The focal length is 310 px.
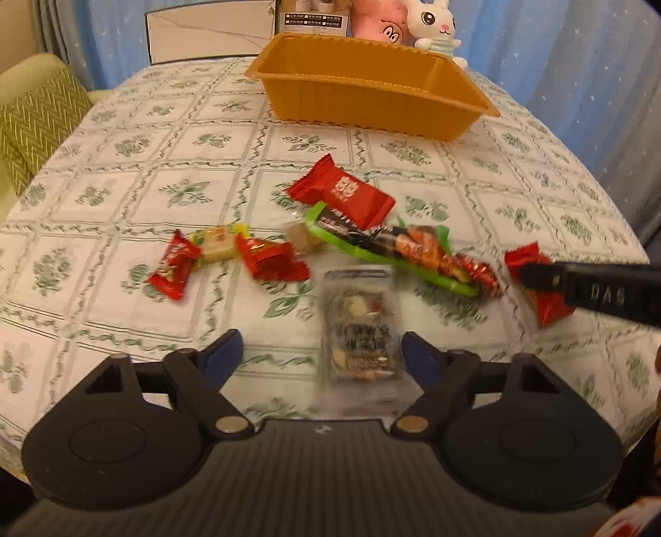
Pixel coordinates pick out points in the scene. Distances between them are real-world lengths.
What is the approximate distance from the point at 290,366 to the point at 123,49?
1.339 metres

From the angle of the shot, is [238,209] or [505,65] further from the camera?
[505,65]

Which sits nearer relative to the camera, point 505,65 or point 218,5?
point 218,5

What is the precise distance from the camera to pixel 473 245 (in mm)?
226

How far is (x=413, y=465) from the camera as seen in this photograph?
47 mm

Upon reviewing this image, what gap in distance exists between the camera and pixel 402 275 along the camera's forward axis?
0.203 metres

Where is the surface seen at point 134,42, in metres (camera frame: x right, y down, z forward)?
(-0.719, -0.836, 0.786)

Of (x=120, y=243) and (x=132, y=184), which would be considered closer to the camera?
(x=120, y=243)

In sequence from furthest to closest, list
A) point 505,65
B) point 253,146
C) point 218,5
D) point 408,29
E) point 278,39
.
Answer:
point 505,65, point 408,29, point 218,5, point 278,39, point 253,146

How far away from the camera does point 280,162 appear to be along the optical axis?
0.271 m

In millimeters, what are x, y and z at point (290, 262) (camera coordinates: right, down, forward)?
(-20, 1, 188)

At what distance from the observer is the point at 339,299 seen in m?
0.166

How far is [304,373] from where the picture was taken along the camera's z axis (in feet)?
0.516

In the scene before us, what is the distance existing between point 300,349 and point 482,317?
4.80 inches

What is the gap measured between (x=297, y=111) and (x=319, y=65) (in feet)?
0.562

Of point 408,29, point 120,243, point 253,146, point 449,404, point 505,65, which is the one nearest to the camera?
point 449,404

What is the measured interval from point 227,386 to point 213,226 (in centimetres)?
11.8

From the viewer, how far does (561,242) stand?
242 mm

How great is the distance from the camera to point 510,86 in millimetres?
702

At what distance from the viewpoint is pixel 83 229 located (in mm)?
204

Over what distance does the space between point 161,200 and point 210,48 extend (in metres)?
0.453

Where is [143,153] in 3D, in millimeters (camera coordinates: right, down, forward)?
(-189, -114, 274)

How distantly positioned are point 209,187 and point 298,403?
18.7 centimetres
